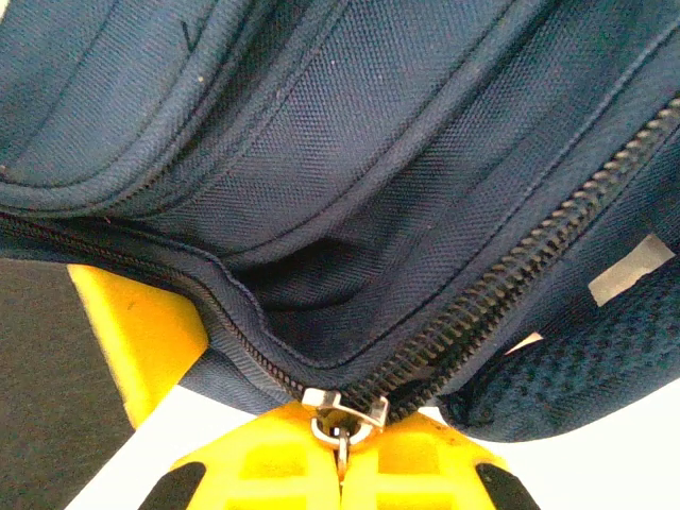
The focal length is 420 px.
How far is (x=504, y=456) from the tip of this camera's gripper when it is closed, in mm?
87

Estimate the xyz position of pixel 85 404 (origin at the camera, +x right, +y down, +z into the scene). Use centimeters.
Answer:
(-4.5, 2.5, 7.3)

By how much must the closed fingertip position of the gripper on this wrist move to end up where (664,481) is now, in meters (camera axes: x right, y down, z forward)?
(0.107, 0.038, 0.044)

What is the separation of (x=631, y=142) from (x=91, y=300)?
0.351 ft

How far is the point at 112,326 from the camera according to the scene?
82 mm

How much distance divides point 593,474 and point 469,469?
0.11 m

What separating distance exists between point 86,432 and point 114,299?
2.6cm

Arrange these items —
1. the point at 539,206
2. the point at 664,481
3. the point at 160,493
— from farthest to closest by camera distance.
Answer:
1. the point at 664,481
2. the point at 539,206
3. the point at 160,493

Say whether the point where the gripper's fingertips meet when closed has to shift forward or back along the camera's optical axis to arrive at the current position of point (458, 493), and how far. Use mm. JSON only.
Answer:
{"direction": "back", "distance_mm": 36}

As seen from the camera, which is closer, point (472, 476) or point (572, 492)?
point (472, 476)

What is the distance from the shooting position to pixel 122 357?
0.267ft

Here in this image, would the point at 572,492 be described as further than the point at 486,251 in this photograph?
Yes

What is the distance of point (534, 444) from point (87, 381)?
14.1 cm

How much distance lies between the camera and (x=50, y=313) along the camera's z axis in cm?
7.4

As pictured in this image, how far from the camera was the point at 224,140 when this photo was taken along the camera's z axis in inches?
3.77

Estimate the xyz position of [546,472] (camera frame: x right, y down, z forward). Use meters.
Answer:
(0.072, 0.074, 0.145)

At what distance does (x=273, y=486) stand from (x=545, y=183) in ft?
0.24

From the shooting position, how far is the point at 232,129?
3.72 inches

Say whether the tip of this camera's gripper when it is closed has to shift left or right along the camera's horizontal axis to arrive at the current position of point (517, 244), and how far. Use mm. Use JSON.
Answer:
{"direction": "right", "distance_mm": 35}

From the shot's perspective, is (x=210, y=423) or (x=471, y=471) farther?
(x=210, y=423)

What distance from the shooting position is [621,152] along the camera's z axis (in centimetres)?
7.8

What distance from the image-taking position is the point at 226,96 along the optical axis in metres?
0.09

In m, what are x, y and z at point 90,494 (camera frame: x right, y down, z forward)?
(-0.112, 0.105, 0.185)

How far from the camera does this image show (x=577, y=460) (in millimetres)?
143

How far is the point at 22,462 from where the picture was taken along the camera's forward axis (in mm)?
64

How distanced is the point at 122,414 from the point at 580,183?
0.320 ft

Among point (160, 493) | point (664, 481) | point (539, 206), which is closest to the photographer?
point (160, 493)
